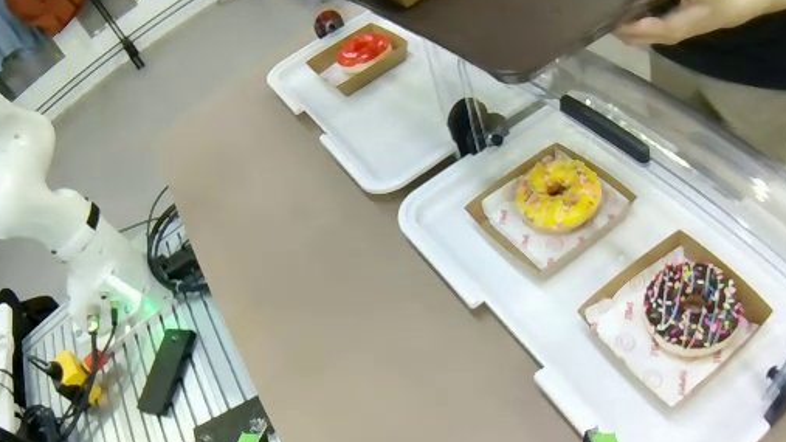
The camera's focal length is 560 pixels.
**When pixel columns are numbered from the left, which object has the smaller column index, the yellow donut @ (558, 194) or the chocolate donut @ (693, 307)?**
The yellow donut

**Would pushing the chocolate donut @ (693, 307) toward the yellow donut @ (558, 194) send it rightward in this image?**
No

